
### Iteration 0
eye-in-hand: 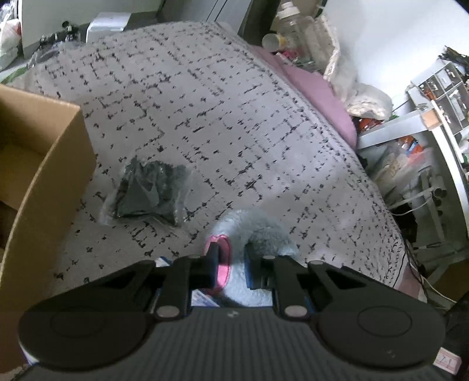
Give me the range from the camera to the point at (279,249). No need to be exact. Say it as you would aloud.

Fifteen centimetres.

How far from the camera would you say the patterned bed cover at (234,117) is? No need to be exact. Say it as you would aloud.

Thirty centimetres.

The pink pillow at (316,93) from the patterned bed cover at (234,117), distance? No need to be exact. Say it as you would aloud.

Twenty-eight centimetres.

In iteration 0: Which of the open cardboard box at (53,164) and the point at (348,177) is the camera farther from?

The point at (348,177).

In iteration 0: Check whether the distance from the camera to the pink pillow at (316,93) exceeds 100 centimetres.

No.


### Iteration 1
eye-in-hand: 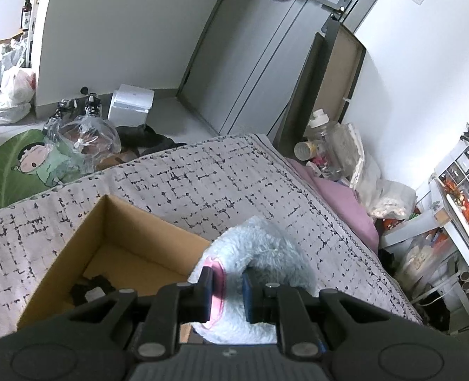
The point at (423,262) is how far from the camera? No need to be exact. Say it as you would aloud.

Seventy-three centimetres.

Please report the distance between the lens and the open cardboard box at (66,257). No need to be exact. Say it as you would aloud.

Twenty-three centimetres.

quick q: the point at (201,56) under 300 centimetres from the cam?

Yes.

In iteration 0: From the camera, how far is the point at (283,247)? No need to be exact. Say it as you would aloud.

Fifteen centimetres.


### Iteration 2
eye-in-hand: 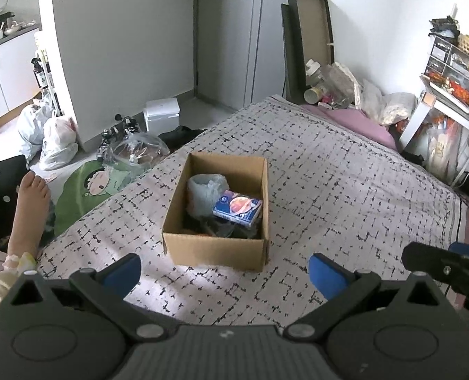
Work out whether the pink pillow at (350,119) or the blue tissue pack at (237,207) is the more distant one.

The pink pillow.

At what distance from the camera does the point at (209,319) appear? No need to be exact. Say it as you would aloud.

Thirty-four centimetres.

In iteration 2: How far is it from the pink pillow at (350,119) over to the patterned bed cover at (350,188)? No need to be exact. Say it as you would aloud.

Thirty-five centimetres.

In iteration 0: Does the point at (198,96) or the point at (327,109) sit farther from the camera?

The point at (327,109).

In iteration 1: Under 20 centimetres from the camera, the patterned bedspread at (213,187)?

No.

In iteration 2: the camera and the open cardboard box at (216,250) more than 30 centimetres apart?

Yes.

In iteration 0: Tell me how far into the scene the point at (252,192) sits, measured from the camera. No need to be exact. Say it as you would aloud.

Twenty-seven centimetres.

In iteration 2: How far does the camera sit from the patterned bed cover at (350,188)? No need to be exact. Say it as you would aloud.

Fifty-six centimetres.

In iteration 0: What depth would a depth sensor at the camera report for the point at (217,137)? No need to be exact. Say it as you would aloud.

Twenty-eight centimetres.

